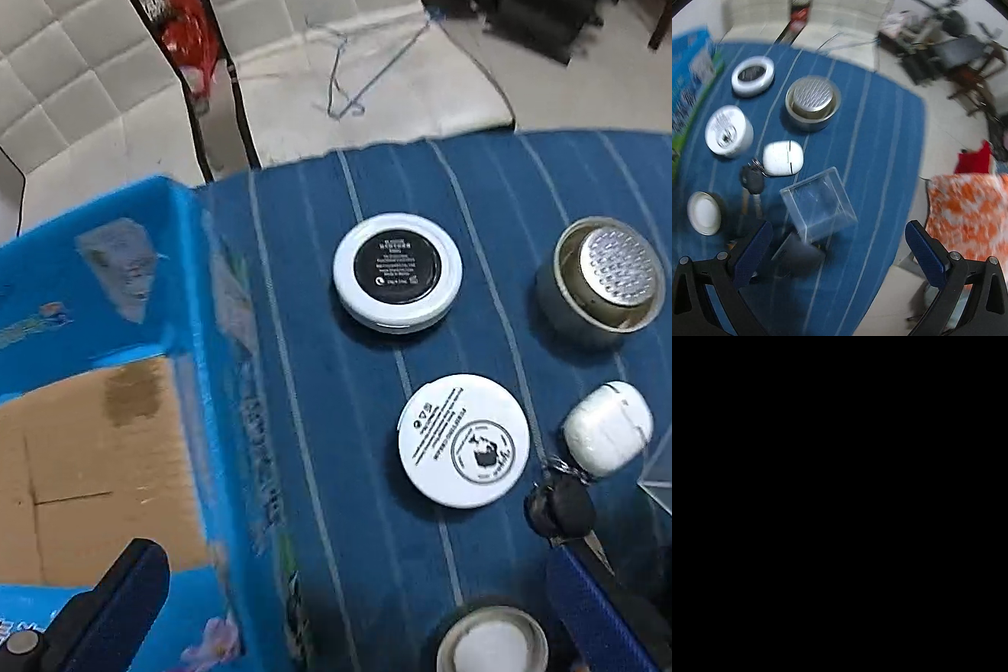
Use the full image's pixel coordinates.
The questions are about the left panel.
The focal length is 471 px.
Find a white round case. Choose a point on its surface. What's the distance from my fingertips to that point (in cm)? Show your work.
Where the fingertips would meet: pixel (354, 528), depth ~ 13.1 cm
White round case: pixel (463, 439), depth ~ 22.2 cm
Ahead = object depth - fingertip depth = 22.2 - 13.1 = 9.1 cm
Right of the fingertips ~ 5.3 cm
Down from the fingertips ~ -1.9 cm
Total distance = sqrt(ahead**2 + right**2 + down**2) = sqrt(9.1**2 + 5.3**2 + (-1.9)**2) = 10.7 cm
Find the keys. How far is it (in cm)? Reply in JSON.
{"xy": [563, 507], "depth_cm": 23.8}
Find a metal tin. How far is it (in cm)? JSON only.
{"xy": [602, 284], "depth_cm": 21.0}
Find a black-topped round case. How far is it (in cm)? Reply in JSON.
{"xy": [397, 281], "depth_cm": 24.7}
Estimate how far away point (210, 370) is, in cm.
16.7
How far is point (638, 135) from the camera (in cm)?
26.8
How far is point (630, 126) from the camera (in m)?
1.016
